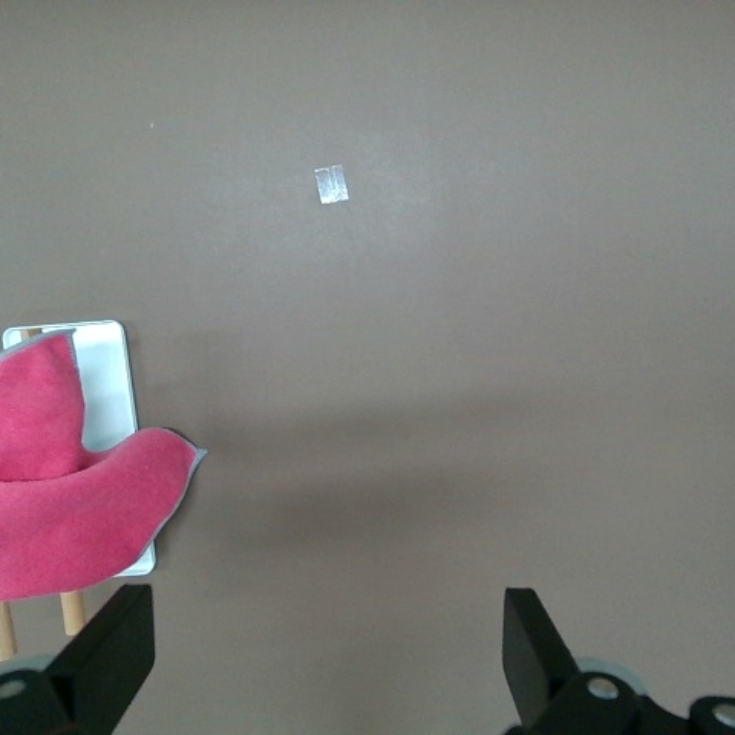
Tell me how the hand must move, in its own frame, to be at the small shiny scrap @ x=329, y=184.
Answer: Move 2.5 centimetres left, 19.7 centimetres up and 37.8 centimetres forward.
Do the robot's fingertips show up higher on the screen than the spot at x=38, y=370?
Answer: No.
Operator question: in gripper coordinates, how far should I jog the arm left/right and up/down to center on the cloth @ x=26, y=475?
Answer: To center the cloth @ x=26, y=475 on the tool axis, the gripper moves 24.3 centimetres left and 3.6 centimetres down.
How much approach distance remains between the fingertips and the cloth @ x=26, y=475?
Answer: Approx. 26.8 centimetres.
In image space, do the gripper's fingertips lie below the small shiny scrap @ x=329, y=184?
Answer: Yes.
